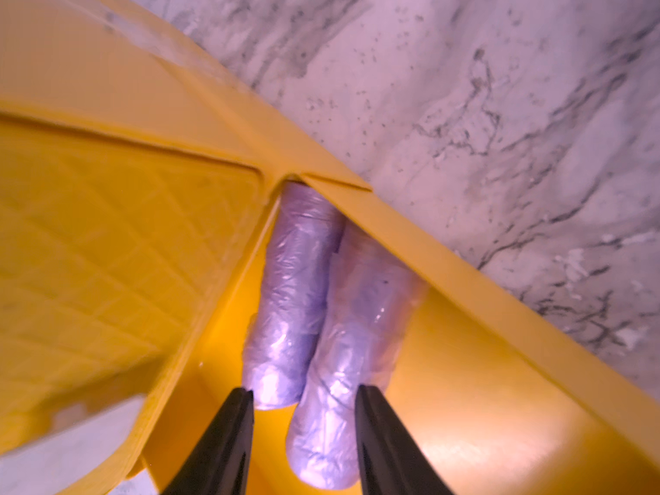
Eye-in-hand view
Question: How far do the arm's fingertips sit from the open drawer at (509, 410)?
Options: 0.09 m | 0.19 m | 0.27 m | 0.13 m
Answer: 0.09 m

